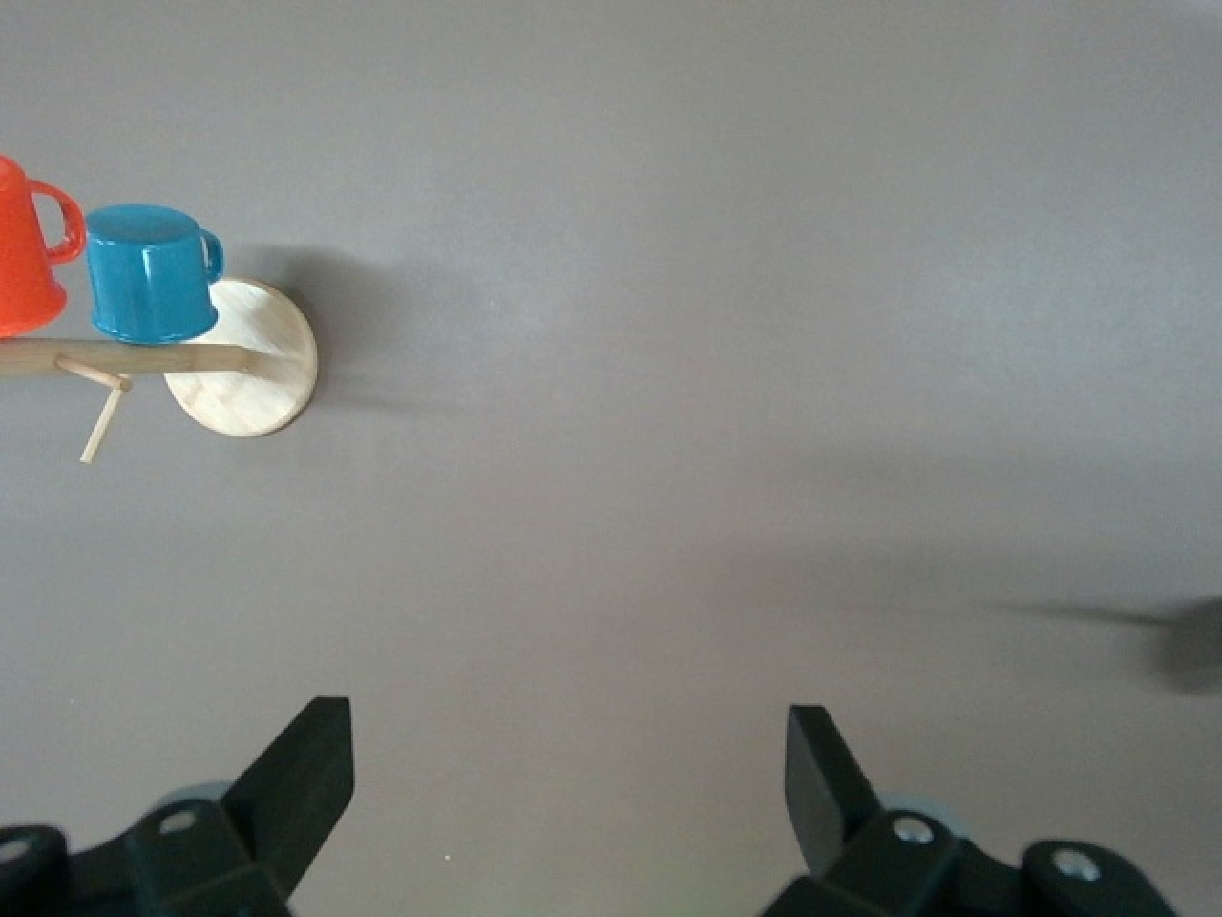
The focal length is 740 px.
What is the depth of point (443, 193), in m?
0.590
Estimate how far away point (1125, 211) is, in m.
0.568
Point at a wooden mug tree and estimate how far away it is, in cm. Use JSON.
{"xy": [239, 381], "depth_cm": 60.7}
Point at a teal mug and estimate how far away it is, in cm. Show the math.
Pixel: (151, 274)
Edges: (155, 205), (155, 342)
Size in pixels = 342 − 205 = 137 px
True size ≈ 8.9 cm
Depth = focal length × true size / size in pixels = 740 × 8.9 / 137 = 48.1 cm
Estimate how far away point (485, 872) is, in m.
0.680
